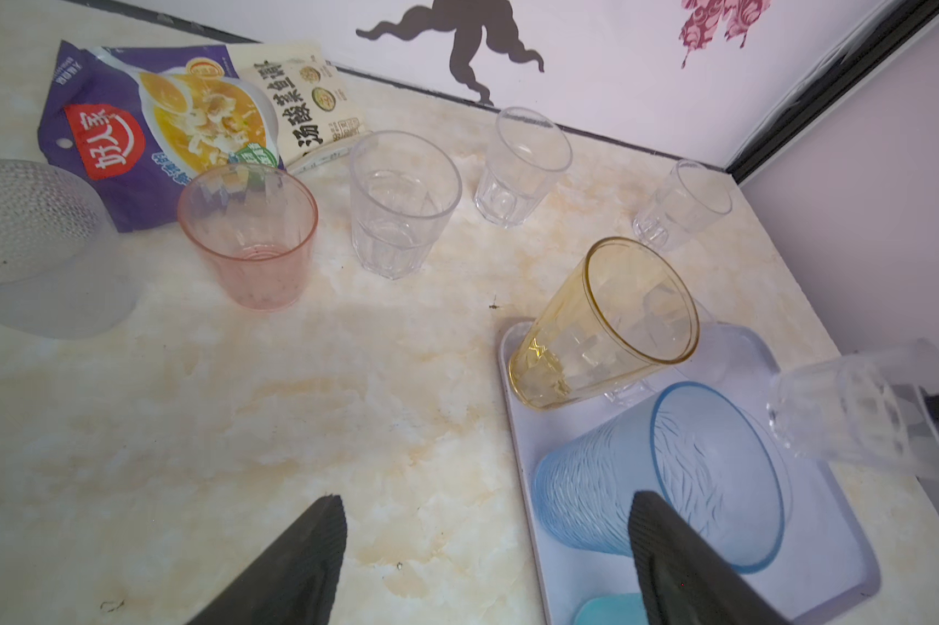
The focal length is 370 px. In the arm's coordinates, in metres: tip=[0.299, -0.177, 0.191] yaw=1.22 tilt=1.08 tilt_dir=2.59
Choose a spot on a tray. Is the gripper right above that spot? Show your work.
Tray: pixel (820, 577)
Where the gripper would land: (384, 546)
Offset right in the picture ≈ 0.406 m
Offset up in the picture ≈ -0.025 m
Picture right, in the arm's axes = (cos(yaw), sin(yaw)) = (cos(1.22), sin(1.22)) = (0.344, 0.939)
Picture up, in the arm's axes = (-sin(yaw), cos(yaw)) = (-0.939, 0.344)
Move = offset right · picture right + offset up · picture up = 0.406 · (0.344, 0.939) + (-0.025) · (-0.939, 0.344) = (0.163, 0.373) m
New position = tip + move = (0.299, -0.177) + (0.163, 0.373) = (0.462, 0.196) m
Distance to move = √(0.163² + 0.373²) = 0.407 m
Lined up (within 0.02 m)? 0.407 ≥ 0.02, so no
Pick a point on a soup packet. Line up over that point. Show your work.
Soup packet: pixel (152, 114)
Where the gripper would land: (384, 546)
Offset right in the picture ≈ -0.229 m
Offset up in the picture ≈ 0.282 m
Picture right, in the arm's axes = (cos(yaw), sin(yaw)) = (cos(1.22), sin(1.22)) = (0.344, 0.939)
Picture up, in the arm's axes = (-sin(yaw), cos(yaw)) = (-0.939, 0.344)
Move = offset right · picture right + offset up · picture up = -0.229 · (0.344, 0.939) + 0.282 · (-0.939, 0.344) = (-0.344, -0.118) m
New position = tip + move = (0.299, -0.177) + (-0.344, -0.118) = (-0.045, -0.295) m
Distance to move = √((-0.344)² + (-0.118)²) = 0.364 m
Lined up before moving (within 0.02 m)? 0.364 ≥ 0.02, so no
